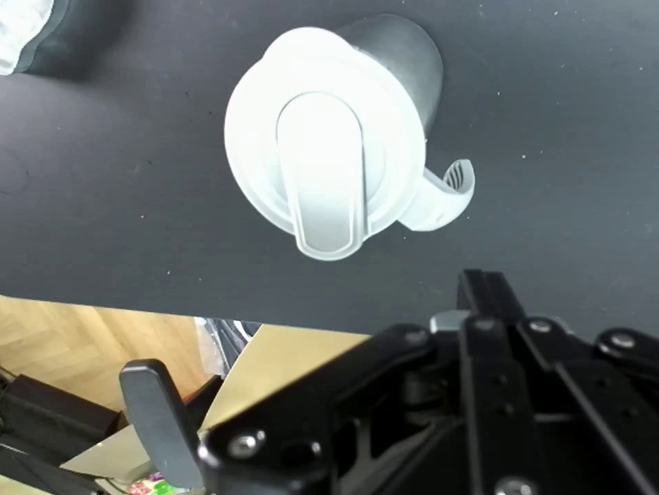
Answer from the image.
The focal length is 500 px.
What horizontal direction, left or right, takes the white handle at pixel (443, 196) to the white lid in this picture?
left

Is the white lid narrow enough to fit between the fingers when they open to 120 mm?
yep

